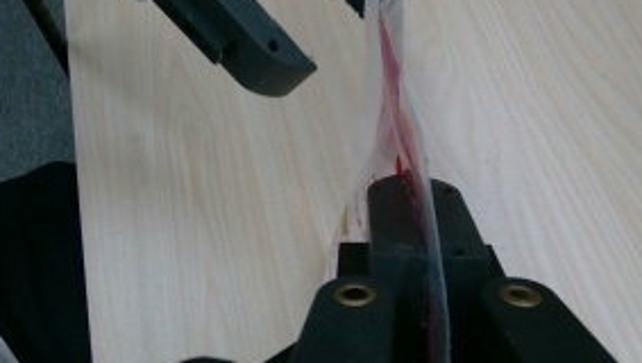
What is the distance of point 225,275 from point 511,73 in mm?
234

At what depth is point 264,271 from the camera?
290 mm

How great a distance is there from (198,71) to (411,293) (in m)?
0.297

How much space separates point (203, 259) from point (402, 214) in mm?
222

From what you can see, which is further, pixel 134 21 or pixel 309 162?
pixel 134 21

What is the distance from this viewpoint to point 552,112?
324 millimetres

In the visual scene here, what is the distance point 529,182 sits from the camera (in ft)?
1.001

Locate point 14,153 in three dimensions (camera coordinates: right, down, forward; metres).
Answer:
(-0.605, -0.056, 1.034)

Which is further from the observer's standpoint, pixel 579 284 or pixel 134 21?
pixel 134 21

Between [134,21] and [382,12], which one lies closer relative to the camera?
[382,12]

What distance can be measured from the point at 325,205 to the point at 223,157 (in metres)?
0.072

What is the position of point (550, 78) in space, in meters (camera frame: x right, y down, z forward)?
(0.162, -0.073, 0.335)

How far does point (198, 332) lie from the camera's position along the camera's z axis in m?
0.278

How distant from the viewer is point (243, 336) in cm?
27.7

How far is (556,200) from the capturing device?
0.300m

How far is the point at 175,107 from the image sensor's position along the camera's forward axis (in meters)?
0.335

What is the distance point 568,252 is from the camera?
0.940 feet
